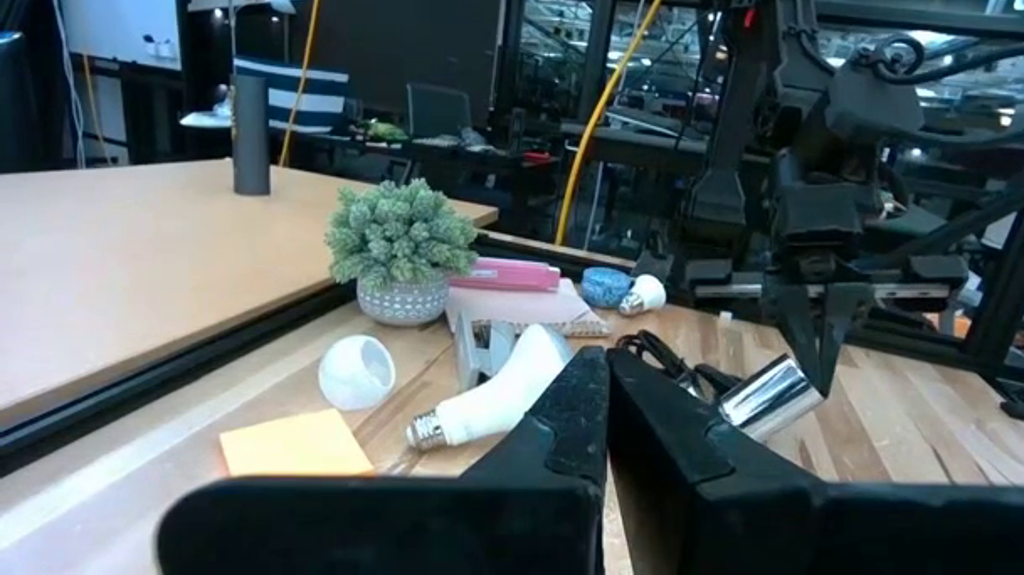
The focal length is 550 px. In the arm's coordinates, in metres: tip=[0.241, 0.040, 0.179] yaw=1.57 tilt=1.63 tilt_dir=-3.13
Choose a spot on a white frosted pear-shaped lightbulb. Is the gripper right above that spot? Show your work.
White frosted pear-shaped lightbulb: at (483, 412)
Where the gripper would land: below the image
Error right in the image ≈ -0.031 m
Error up in the image ≈ 0.240 m
Image right, in the arm's axes = (cos(yaw), sin(yaw)) = (cos(1.57), sin(1.57)) = (0.001, 1.000)
Image up, in the arm's axes = (-sin(yaw), cos(yaw)) = (-1.000, 0.001)
Move = error right · image right + error up · image up = -0.031 · (0.001, 1.000) + 0.240 · (-1.000, 0.001) = (-0.240, -0.031) m
New position = tip + move = (0.241, 0.040) + (-0.240, -0.031) = (0.001, 0.009) m
Length of the move = √((-0.240)² + (-0.031)²) = 0.242 m
Lined up (within 0.02 m)? 0.242 ≥ 0.02, so no
